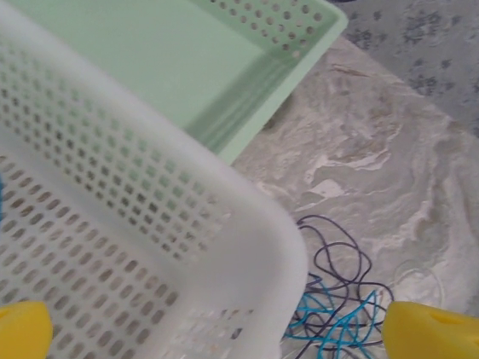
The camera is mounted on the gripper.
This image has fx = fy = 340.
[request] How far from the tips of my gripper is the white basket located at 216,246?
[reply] 4.6 inches
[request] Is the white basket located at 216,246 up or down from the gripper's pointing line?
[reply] down
